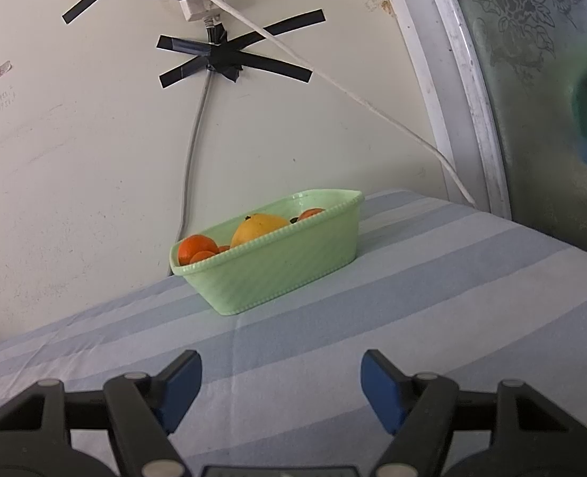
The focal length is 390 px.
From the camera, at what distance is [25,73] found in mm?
436

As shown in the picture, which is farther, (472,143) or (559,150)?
(472,143)

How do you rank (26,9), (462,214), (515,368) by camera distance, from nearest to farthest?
(515,368)
(462,214)
(26,9)

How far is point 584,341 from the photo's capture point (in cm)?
14.4

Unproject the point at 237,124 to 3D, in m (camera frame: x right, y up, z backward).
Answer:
(-0.073, 0.152, -0.504)

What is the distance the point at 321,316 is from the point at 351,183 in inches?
12.48

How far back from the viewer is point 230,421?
0.187 metres

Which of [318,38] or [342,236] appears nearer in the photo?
[342,236]

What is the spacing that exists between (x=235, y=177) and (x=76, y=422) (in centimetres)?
46.5

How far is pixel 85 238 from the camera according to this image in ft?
1.677

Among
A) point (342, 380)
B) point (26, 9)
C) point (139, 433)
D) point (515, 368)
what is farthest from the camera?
point (26, 9)

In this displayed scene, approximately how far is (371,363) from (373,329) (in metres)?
0.121

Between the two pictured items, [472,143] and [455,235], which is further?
[472,143]

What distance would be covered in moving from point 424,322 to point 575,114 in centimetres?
30.1

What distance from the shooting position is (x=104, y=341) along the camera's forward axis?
1.165 feet

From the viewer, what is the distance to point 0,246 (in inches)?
19.34

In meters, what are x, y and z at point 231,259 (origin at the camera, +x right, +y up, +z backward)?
(-0.046, -0.015, -0.290)

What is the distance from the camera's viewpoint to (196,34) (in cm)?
46.3

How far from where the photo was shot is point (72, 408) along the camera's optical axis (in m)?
0.074

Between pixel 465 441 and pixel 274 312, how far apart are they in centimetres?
19.7

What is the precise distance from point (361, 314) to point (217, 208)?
329 millimetres

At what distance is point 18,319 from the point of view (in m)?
0.525

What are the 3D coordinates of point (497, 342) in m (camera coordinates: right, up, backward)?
(0.102, -0.050, -0.172)
